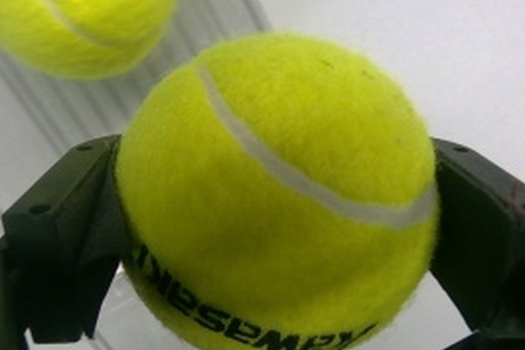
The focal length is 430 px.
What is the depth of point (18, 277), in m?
0.07
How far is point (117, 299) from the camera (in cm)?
21.5
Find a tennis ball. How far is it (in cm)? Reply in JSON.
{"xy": [277, 157], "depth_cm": 7.4}
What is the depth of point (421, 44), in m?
0.20
